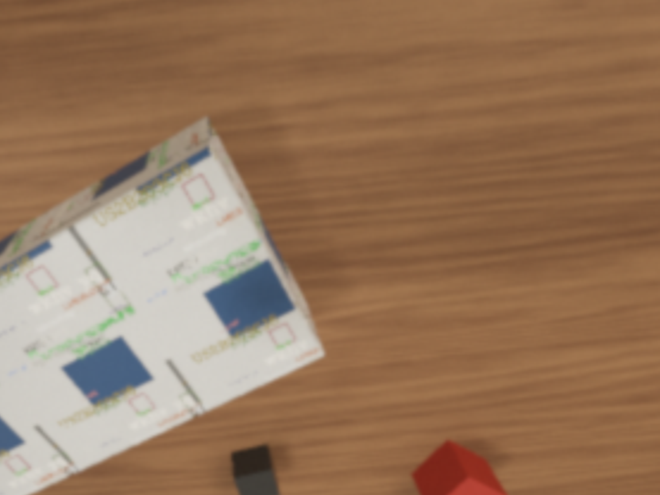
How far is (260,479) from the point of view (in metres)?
0.284

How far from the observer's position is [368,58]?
0.794 feet

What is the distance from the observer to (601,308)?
1.012ft

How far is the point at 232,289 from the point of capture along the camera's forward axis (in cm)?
21.2

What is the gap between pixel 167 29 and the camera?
22.2cm

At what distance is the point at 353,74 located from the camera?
243 millimetres

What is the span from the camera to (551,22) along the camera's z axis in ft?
0.828

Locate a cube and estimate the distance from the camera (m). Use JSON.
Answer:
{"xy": [256, 474], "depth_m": 0.282}

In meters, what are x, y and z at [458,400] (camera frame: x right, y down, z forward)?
(0.065, 0.083, 0.315)

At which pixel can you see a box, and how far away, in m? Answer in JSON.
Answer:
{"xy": [75, 334], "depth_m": 0.205}

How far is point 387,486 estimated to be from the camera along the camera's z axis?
330 millimetres
